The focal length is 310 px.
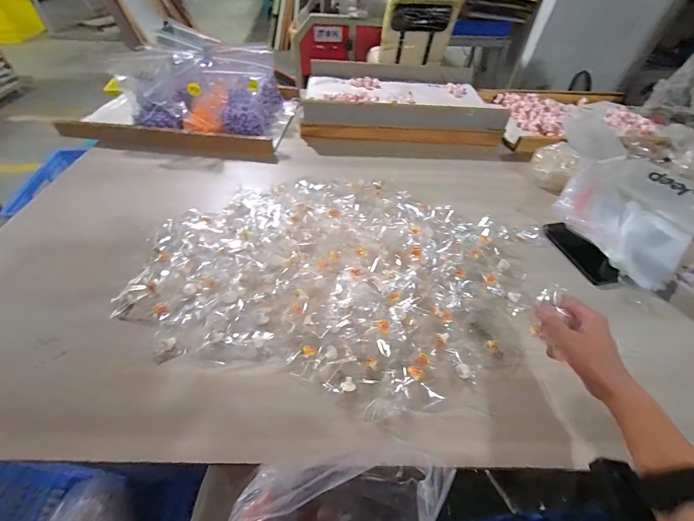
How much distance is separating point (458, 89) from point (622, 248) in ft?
2.352

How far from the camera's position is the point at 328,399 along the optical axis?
416mm

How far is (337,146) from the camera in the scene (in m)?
0.948

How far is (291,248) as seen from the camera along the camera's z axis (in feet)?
1.810

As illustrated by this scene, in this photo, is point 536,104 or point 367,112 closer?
point 367,112

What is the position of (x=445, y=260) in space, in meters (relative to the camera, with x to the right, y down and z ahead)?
(0.169, 0.000, 0.529)

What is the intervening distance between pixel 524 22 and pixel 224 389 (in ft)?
6.597

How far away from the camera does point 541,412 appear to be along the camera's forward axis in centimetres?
41.8

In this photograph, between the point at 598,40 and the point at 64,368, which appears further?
the point at 598,40

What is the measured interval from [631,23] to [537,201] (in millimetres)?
1432

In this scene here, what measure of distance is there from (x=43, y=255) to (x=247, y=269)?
419mm

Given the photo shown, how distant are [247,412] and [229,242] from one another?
28.3 centimetres

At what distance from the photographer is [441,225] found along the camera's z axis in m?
0.609

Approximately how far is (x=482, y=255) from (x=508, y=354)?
209 millimetres

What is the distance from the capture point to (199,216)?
25.71 inches

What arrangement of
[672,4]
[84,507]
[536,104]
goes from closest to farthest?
[84,507] < [536,104] < [672,4]

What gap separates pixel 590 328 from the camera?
0.363 metres

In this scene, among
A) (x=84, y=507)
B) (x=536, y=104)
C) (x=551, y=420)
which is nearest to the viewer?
(x=551, y=420)

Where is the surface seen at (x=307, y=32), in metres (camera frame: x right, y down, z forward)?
(-0.212, -1.217, 1.639)

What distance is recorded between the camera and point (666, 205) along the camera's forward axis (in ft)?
2.189

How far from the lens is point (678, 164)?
30.21 inches

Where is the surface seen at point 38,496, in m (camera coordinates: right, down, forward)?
(-0.766, 0.585, 0.763)

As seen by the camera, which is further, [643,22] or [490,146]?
[643,22]
